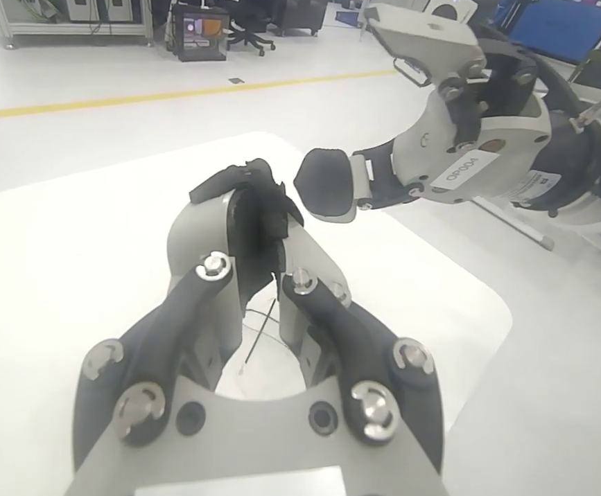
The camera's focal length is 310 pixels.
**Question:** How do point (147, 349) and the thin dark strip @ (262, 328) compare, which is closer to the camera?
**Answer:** point (147, 349)

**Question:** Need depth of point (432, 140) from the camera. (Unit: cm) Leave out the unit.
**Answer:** 18

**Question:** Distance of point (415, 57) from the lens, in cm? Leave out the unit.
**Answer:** 13

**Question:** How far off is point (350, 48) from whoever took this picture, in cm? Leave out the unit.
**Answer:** 392

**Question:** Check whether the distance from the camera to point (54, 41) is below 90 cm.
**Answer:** No.

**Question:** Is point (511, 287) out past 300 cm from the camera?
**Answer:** No.

